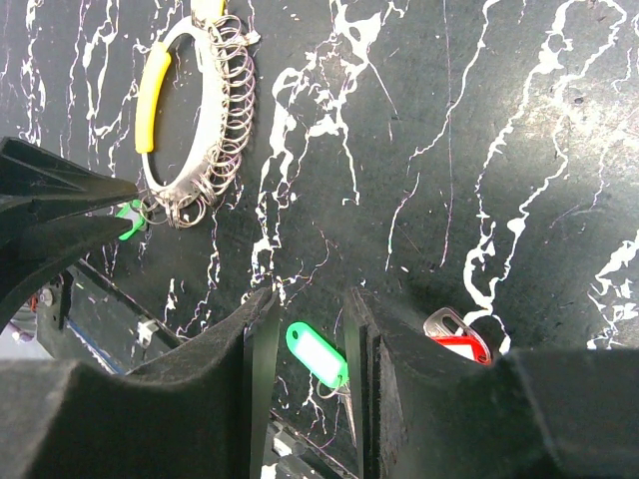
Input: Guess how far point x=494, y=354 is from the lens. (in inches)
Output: about 7.3 inches
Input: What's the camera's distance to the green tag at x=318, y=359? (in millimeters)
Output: about 234 millimeters
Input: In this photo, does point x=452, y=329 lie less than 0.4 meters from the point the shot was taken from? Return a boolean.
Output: true
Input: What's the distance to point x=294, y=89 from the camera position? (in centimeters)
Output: about 22.6 centimeters
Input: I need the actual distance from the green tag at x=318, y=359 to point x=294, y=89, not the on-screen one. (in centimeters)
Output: about 15.9 centimeters
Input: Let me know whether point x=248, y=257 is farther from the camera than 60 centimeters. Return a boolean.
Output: false
